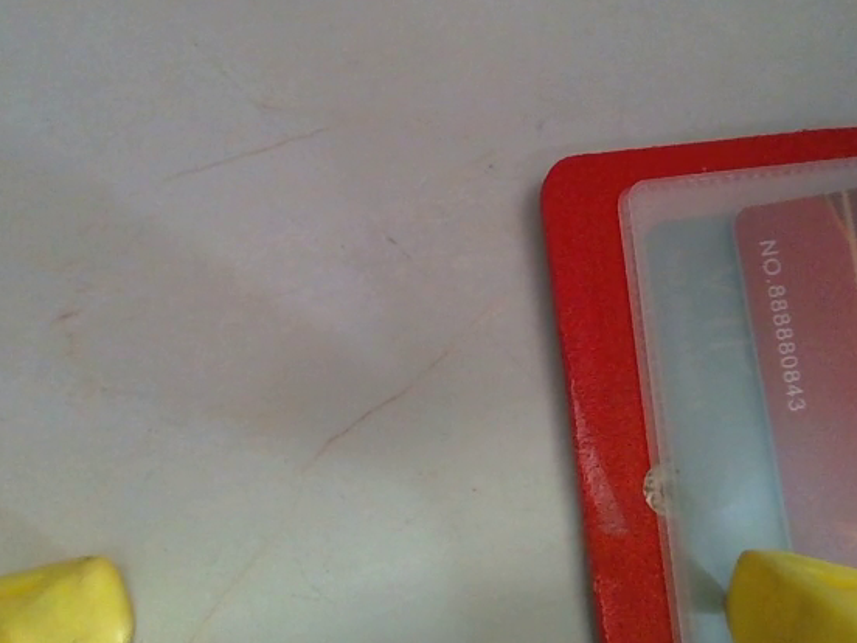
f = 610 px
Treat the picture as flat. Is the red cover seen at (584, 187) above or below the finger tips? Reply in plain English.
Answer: In the picture, the red cover seen at (584, 187) is above the finger tips.
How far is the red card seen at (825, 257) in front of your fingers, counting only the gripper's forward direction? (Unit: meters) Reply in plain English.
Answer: The remaining forward travel before the fingers are even with the red card seen at (825, 257) is 0.029 m.
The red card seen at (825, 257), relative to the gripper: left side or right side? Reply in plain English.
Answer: Compared with the jaws, the red card seen at (825, 257) is off to the right.
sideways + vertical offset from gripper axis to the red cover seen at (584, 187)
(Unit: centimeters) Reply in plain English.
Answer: The in-plane displacement from the gripper axis to the red cover seen at (584, 187) amounts to 2.7 cm right and 5.4 cm up.
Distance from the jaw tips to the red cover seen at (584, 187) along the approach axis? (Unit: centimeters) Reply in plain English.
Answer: Only counting the approach direction, the red cover seen at (584, 187) is forward of the fingertip plane by 3.4 cm.
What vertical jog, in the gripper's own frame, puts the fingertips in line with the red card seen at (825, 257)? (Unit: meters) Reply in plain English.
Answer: The up/down offset of the red card seen at (825, 257) from the tool axis, in the gripper's frame, is 0.044 m up.
